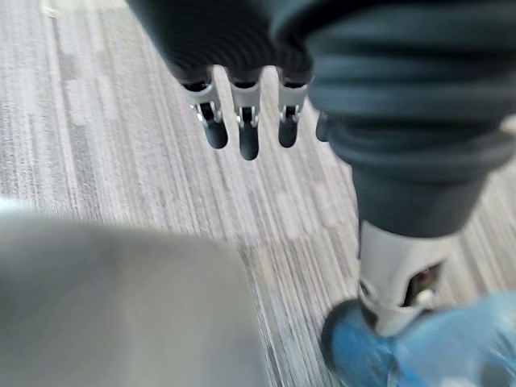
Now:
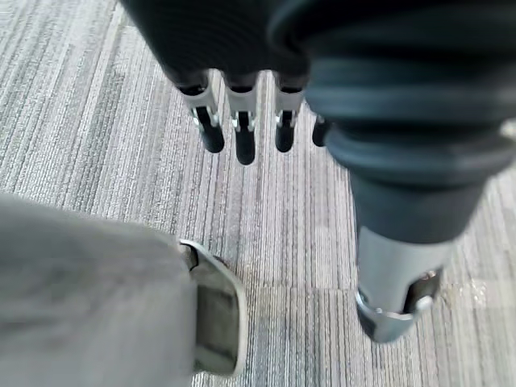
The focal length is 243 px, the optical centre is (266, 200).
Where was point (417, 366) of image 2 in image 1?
hidden
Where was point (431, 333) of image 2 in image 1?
hidden
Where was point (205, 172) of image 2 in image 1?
[180, 183]
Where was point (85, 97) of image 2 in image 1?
[64, 156]
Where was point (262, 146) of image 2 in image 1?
hidden
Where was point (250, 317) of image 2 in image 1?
[248, 274]
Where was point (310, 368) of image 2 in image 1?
[300, 293]
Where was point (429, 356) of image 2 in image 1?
hidden
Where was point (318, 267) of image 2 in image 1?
[287, 224]
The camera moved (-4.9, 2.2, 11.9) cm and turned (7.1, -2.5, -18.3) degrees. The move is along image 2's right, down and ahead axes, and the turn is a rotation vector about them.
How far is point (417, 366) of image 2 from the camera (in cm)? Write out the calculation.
In image 1: hidden, so can't triangulate
Depth: about 41.5 cm
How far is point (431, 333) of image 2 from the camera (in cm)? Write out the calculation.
In image 1: hidden, so can't triangulate
Depth: about 44.0 cm
